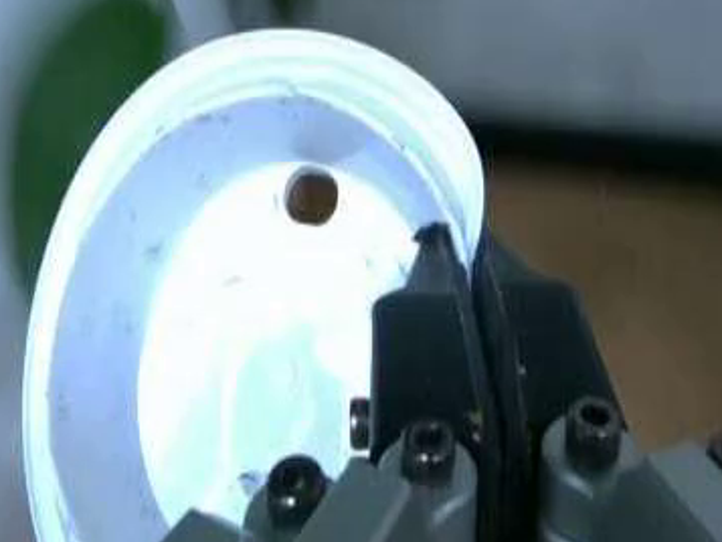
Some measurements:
The lid @ <247, 383> sits 17 centimeters from the camera.
Along the camera's viewing axis, the spot at <684, 369> is 56 centimeters out.
The Euclidean distance from the lid @ <247, 383> to the spot at <419, 33> measures 64 centimeters.
Of the spot at <654, 314> and the spot at <419, 33>, the one farther from the camera is the spot at <419, 33>.
Seen from the camera, the spot at <118, 59> lies at a depth of 24 centimeters.
The z-distance from the camera to the spot at <85, 85> is 24 centimeters.
Between the spot at <543, 89> and the spot at <71, 272>, the one closer to the camera is the spot at <71, 272>.
Measured point to point, the spot at <71, 272> and the spot at <654, 314> are 56 centimeters apart.
